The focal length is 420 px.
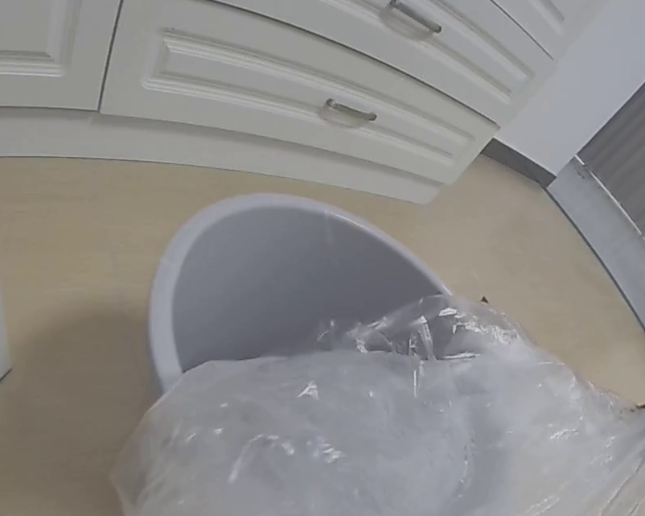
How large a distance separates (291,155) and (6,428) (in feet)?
2.093

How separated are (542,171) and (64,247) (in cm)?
246.2

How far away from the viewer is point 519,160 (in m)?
2.148

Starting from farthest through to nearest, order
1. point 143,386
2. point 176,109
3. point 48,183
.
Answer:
point 176,109, point 48,183, point 143,386

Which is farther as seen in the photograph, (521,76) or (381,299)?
(521,76)

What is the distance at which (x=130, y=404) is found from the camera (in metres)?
0.355

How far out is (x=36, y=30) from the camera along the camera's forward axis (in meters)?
0.412

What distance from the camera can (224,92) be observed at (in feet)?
2.010

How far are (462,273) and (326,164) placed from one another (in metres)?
0.382

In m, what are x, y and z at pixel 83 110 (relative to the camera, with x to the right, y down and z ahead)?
(-0.312, -0.222, 0.523)

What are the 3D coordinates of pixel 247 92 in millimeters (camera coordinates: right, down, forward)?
(-103, -251, 631)

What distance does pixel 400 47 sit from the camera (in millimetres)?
674

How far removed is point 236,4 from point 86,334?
17.60 inches

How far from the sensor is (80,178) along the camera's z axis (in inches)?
21.34

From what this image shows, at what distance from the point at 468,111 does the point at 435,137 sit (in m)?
0.084

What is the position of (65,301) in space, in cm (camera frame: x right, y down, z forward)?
(-27.4, 3.4, 39.6)

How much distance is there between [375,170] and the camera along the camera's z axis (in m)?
0.906

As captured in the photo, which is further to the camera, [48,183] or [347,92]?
[347,92]

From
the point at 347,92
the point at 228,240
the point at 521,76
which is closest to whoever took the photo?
the point at 228,240

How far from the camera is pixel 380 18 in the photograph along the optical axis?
622 mm

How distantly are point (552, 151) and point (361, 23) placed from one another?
1.972 metres

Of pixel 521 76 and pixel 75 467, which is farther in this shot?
pixel 521 76

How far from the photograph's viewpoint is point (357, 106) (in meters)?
0.743
